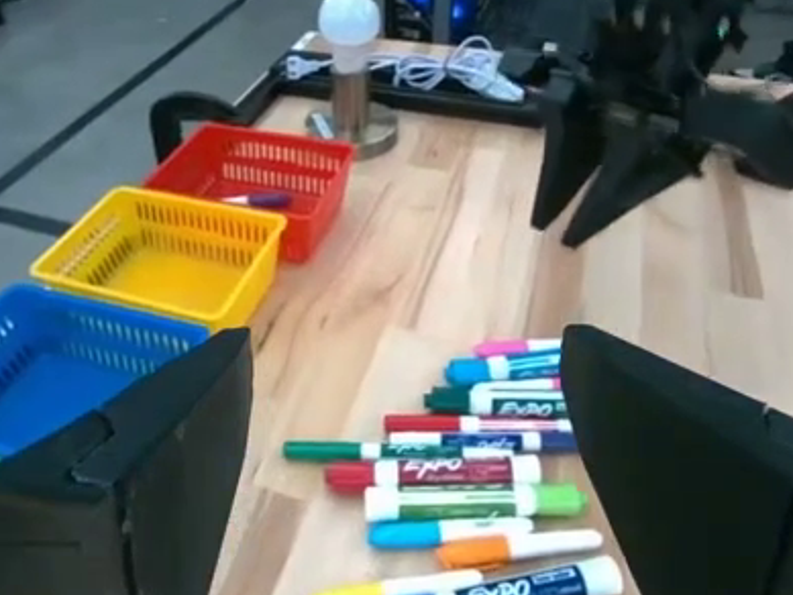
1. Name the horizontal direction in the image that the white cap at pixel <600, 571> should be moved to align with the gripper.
Left
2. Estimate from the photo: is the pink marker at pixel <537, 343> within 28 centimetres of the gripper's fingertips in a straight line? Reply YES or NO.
NO
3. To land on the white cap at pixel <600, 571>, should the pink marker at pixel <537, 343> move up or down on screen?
Down
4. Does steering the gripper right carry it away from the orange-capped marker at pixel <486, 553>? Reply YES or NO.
NO
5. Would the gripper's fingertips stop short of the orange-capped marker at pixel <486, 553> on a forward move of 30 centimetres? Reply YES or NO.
NO
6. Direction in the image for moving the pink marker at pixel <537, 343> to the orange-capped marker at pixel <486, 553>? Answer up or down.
Down
